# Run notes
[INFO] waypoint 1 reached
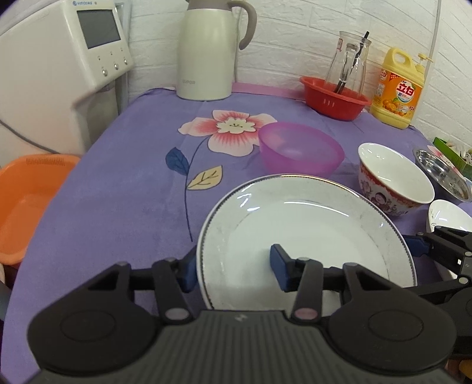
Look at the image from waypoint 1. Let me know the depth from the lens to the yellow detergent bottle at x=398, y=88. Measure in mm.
Depth: 446 mm.

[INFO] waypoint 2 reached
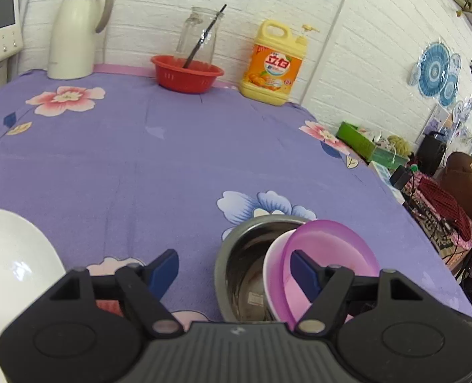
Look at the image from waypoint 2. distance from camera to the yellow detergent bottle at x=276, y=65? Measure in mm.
Around 604 mm.

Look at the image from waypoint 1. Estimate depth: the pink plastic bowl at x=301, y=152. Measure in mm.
Estimated at 284 mm.

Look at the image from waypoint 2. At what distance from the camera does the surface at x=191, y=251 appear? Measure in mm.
210 mm or so.

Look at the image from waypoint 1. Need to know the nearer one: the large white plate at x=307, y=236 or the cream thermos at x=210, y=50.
Pretty sure it's the large white plate.

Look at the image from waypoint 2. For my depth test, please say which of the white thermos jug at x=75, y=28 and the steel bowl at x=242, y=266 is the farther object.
That would be the white thermos jug.

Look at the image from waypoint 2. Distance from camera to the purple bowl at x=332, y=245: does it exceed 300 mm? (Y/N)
N

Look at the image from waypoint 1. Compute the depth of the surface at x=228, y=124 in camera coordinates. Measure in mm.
Looks like 343 mm.

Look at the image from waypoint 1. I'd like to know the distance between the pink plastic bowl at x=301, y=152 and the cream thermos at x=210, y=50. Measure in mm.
About 284 mm.

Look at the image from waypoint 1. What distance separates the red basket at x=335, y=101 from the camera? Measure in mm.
408 mm, roughly.

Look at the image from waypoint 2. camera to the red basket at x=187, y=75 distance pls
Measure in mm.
I'd say 497 mm.

